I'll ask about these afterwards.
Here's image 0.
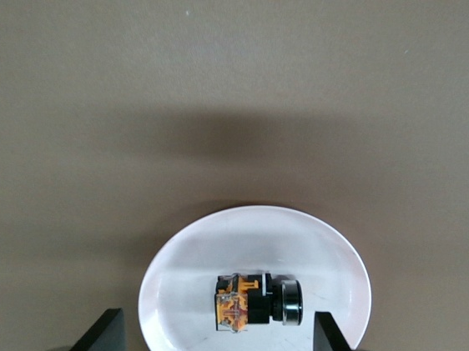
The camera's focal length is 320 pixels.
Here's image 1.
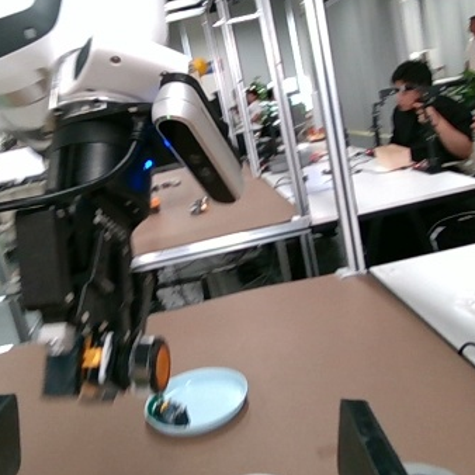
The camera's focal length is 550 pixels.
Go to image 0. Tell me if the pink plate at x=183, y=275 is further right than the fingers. no
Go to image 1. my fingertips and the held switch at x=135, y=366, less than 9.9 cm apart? no
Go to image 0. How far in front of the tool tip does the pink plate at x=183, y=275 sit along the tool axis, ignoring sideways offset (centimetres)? 9.5 cm
